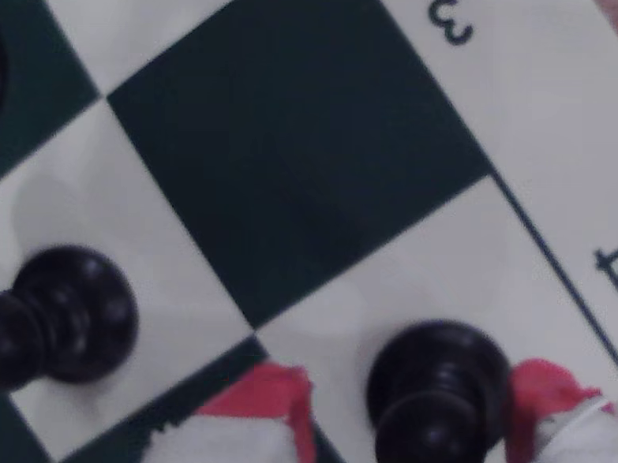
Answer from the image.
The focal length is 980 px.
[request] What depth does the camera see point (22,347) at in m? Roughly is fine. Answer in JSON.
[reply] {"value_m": 0.10}
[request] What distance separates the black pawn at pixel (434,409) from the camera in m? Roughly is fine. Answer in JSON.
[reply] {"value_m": 0.10}
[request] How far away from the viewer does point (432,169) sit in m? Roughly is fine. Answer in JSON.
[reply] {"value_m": 0.12}
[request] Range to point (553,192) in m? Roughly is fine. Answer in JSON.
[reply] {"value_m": 0.11}
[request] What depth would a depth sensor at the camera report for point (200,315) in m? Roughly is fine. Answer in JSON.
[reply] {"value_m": 0.12}
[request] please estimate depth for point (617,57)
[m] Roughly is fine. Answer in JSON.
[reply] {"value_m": 0.11}
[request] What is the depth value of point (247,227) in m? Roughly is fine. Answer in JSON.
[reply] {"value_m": 0.12}
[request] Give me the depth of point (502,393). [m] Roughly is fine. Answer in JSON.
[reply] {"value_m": 0.11}
